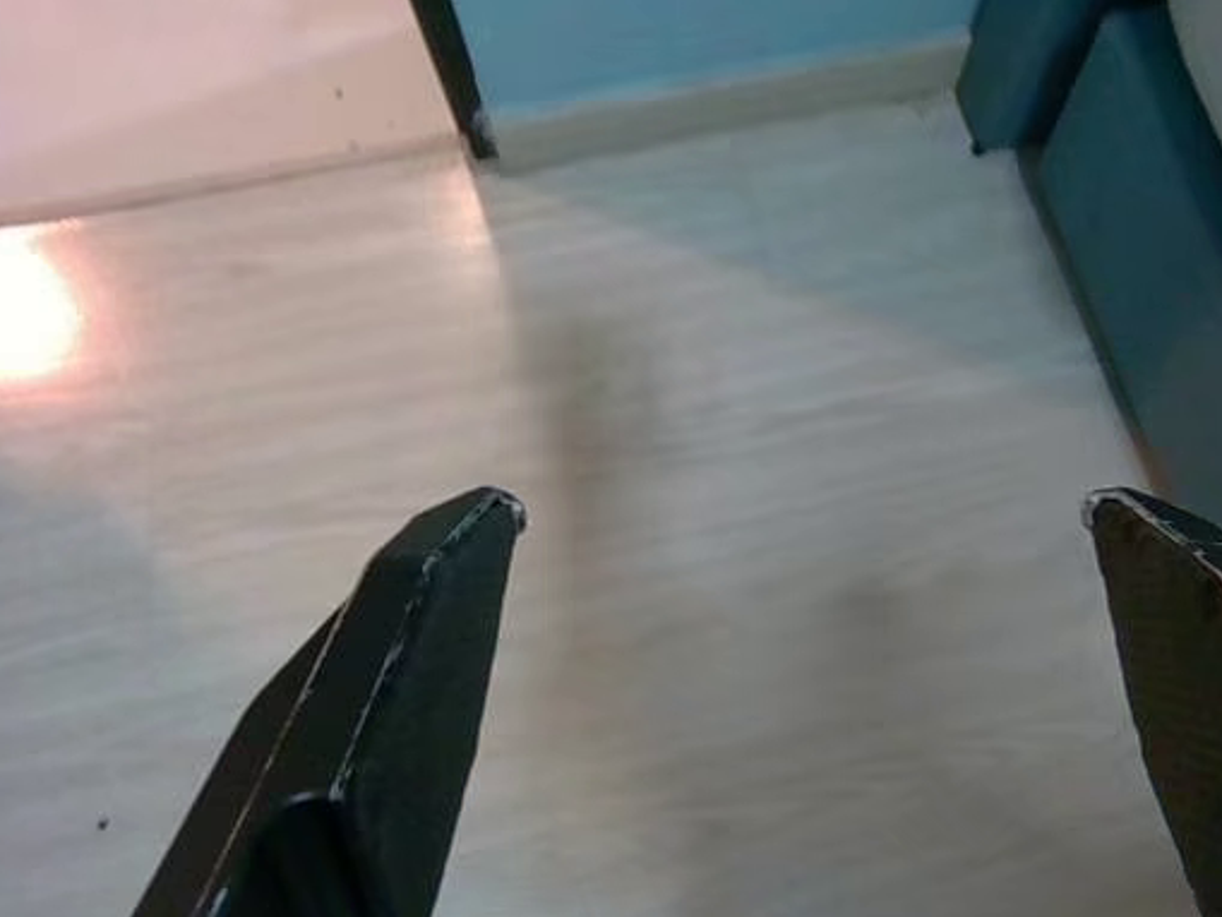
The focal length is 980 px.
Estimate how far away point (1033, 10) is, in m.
0.76
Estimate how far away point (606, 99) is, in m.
0.81
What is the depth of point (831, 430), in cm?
79.5
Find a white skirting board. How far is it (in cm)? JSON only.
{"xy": [577, 130], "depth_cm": 83.8}
